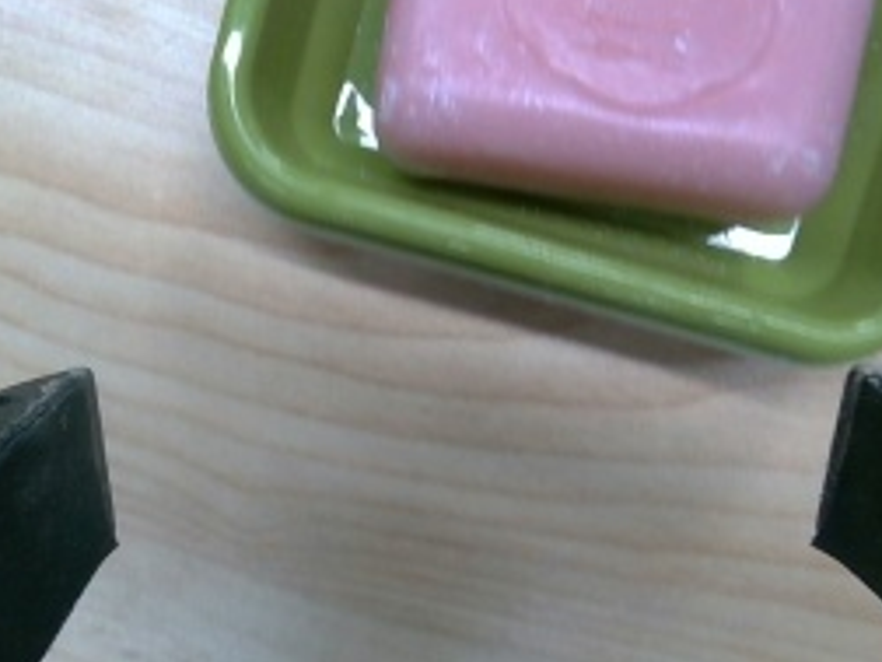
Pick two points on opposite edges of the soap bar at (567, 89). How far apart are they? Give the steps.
Actual size ≈ 7.3 cm
Opposite edges: (379, 89), (852, 89)
Size in pixels = 852 - 379 = 473 px
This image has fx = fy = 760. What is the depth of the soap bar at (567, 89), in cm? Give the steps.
Depth = focal length × actual size / size in pixels = 760 × 7.3 / 473 = 11.7 cm
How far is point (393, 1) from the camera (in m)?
0.12
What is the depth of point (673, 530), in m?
0.16
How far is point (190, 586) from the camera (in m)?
0.16
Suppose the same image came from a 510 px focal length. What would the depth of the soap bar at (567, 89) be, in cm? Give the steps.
Depth = focal length × actual size / size in pixels = 510 × 7.3 / 473 = 7.9 cm
